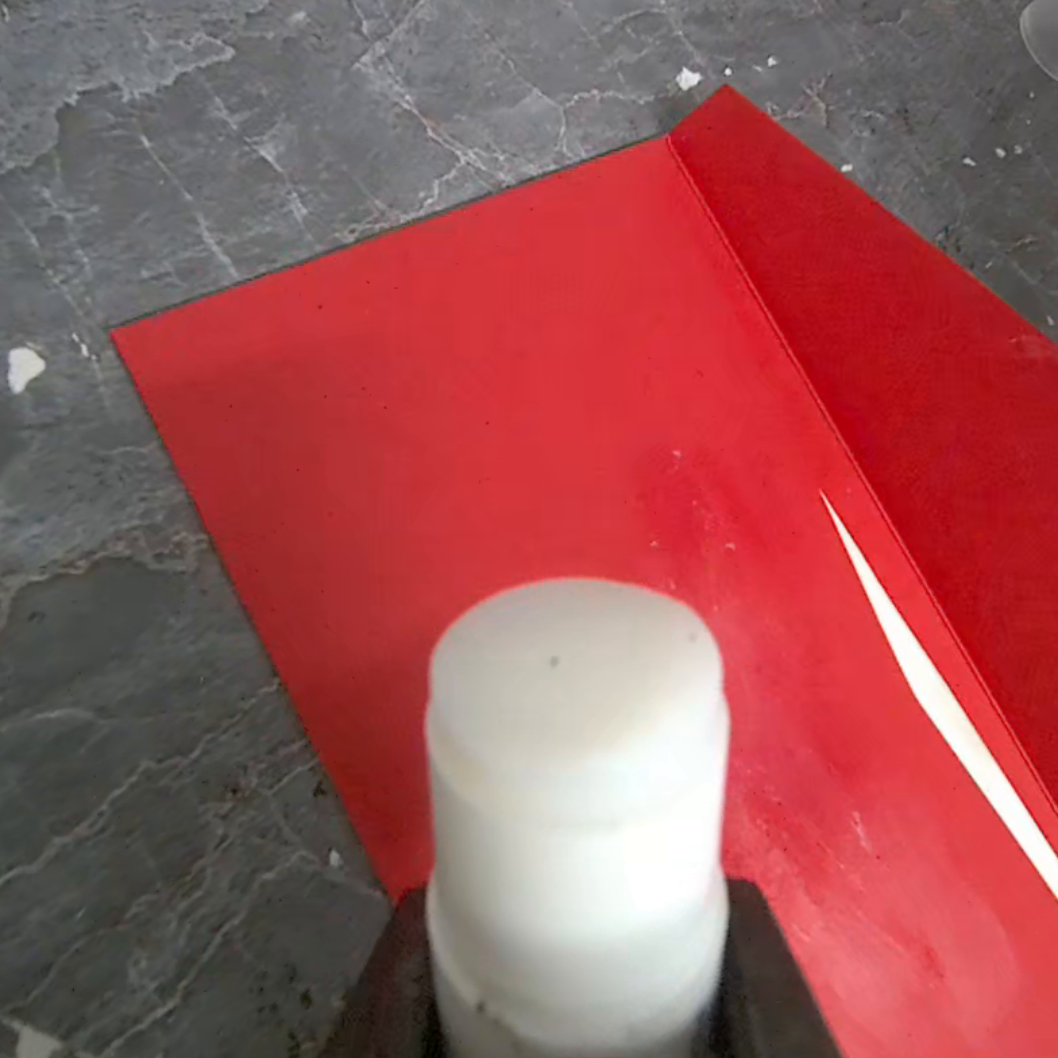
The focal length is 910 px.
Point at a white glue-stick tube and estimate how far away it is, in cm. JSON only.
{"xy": [579, 703], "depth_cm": 6.3}
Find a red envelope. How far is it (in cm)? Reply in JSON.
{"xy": [660, 371], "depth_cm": 16.7}
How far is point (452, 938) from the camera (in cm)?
6.8
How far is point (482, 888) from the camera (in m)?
0.065
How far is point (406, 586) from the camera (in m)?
0.136
